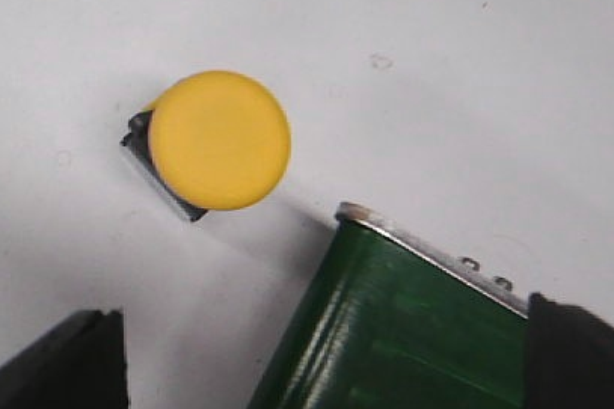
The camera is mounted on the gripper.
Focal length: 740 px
**How wide is the yellow button at pixel (219,136) from the gripper's point of view?
(A) 71 mm (B) 38 mm**
(B)

**What's the depth to the yellow button at pixel (219,136)?
(A) 200 mm (B) 107 mm**
(A)

